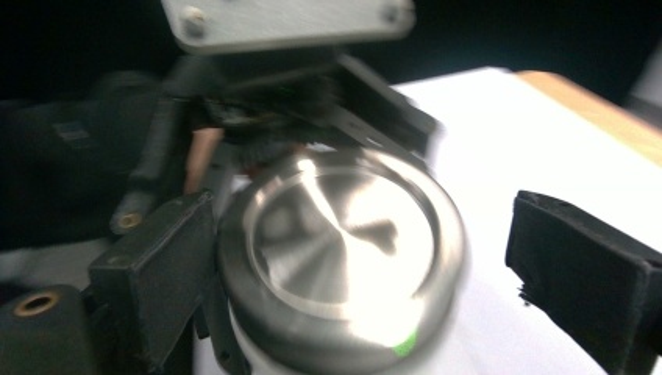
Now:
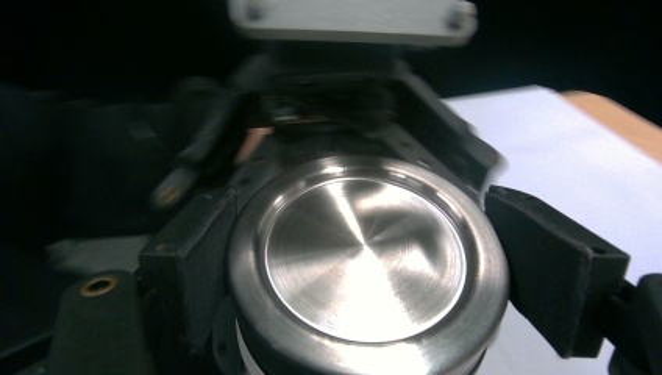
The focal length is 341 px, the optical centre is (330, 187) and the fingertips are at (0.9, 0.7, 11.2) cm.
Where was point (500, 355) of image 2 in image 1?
[456, 330]
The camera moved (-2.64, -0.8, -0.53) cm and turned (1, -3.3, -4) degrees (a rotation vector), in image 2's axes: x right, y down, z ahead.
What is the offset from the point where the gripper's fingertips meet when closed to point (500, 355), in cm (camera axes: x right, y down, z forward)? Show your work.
Match in image 1: (456, 330)
Lens distortion: small
Corrected for the turn = (456, 330) rotated by (-1, 3.3, 4) degrees = (469, 350)
Shift in x = 469 − 500 = -31 px
Pixels from centre = 469 − 330 = 139 px
Depth = (focal length × move right − pixels from centre × move ahead) / shift = (341 × (-2.64) − 139 × (-0.53)) / (-31) = (-900.24 − (-73.67)) / (-31) = -826.57 / (-31) = 26.7 cm
Right of the camera ≈ 13.5 cm
Down from the camera ≈ 13.3 cm
From the fingertips = (right, down, depth) − fingertips = (13.5, 13.3, 26.7) − (0.9, 0.7, 11.2) = (12.6, 12.6, 15.5) cm
If I closed now, would that point be between the fingertips? no
